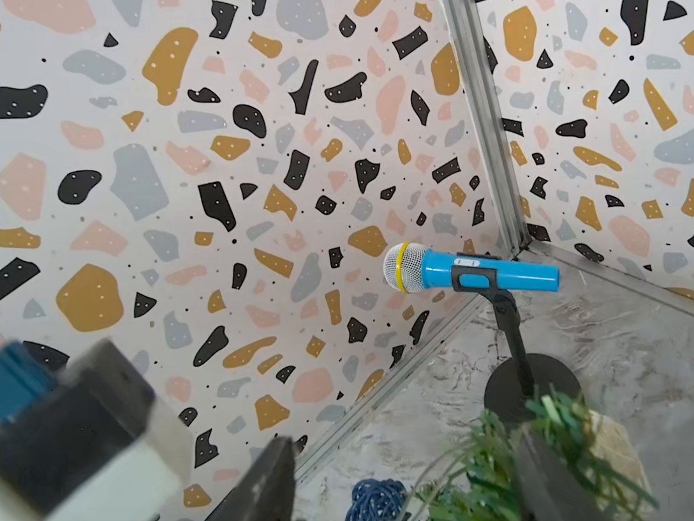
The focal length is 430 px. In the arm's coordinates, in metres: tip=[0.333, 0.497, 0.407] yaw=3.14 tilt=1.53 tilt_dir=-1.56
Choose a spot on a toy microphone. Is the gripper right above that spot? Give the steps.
Toy microphone: at (474, 275)
Spot straight below the gripper: below the picture
Gap right in the picture ≈ 0.007 m
Gap up in the picture ≈ 0.276 m
Picture right, in the arm's axes = (cos(yaw), sin(yaw)) = (cos(3.14), sin(3.14)) = (-1.000, 0.002)
Picture up, in the arm's axes = (-sin(yaw), cos(yaw)) = (-0.002, -1.000)
Move = gap right × picture right + gap up × picture up = 0.007 × (-1.000, 0.002) + 0.276 × (-0.002, -1.000) = (-0.008, -0.276) m
Target = tip + move = (0.333, 0.497) + (-0.008, -0.276) = (0.325, 0.221) m
Length of the move = √((-0.008)² + (-0.276)²) = 0.276 m
Lined up (within 0.02 m)? 0.276 ≥ 0.02, so no
